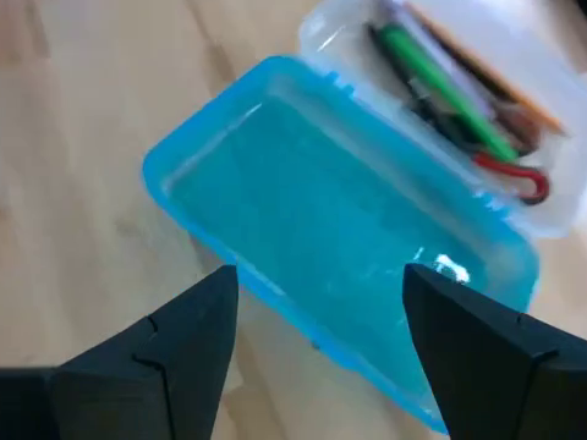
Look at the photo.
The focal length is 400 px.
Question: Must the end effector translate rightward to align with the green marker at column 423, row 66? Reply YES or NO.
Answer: YES

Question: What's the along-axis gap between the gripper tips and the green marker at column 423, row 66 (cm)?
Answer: about 21.5 centimeters

